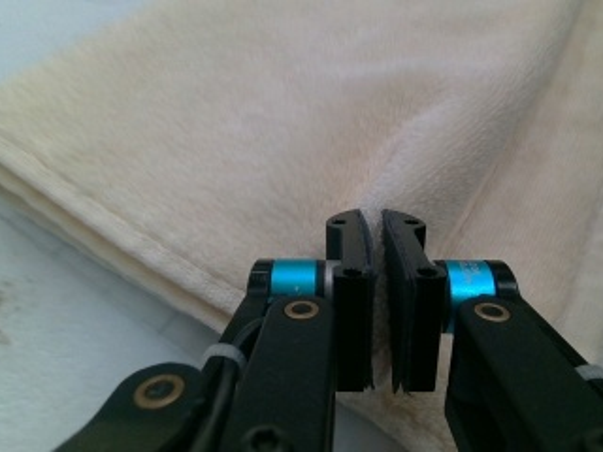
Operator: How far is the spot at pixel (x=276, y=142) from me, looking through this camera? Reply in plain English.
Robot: The spot at pixel (x=276, y=142) sits about 16.7 cm away.
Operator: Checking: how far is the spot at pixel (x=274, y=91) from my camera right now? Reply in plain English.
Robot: Around 18.7 cm.
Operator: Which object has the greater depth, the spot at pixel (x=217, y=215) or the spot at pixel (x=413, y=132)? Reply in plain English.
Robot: My answer is the spot at pixel (x=413, y=132).
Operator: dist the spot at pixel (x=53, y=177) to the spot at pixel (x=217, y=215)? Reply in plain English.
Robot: It's about 4.7 cm.
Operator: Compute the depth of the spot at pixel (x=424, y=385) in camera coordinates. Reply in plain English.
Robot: It's 7.9 cm away.
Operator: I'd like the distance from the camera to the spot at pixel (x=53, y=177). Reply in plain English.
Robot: Somewhere near 12.2 cm.
